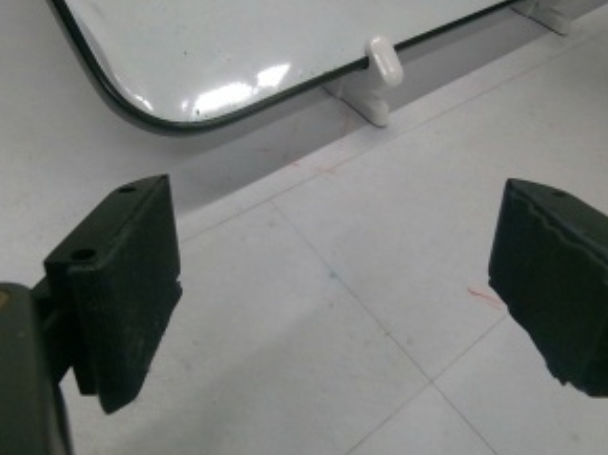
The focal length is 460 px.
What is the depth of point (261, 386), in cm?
14.3
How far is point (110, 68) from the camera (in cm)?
14.6
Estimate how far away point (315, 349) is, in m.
0.152
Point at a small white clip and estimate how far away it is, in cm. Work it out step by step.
Position in the image: (359, 87)
Edges: (354, 108), (400, 59)
Apparent size = sqrt((400 - 354)^2 + (108 - 59)^2) = 67 px
Real size: about 3.2 cm
Distance = focal length * real size / apparent size = 460 * 3.2 / 67 = 22.0 cm
